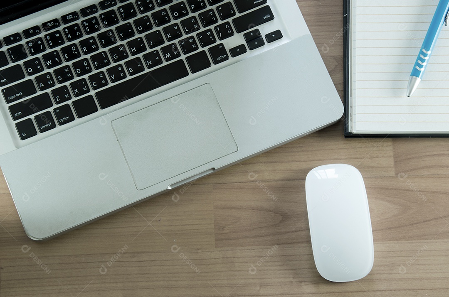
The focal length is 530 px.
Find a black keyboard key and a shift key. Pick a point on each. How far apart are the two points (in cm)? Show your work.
Black keyboard key: pixel (141, 83), depth ≈ 52.2 cm
Shift key: pixel (30, 106), depth ≈ 51.2 cm
Gap in the image plane ≈ 10.9 cm
Depth gap = 52.2 - 51.2 = 1.0 cm
Straight-line distance = sqrt(gap in the image plane^2 + depth gap^2) = sqrt(10.9^2 + 1.0^2) = 10.9 cm
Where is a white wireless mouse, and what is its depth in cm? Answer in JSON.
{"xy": [340, 223], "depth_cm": 50.2}
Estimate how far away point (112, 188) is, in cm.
51.0
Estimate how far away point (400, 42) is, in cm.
54.8
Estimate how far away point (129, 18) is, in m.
0.526
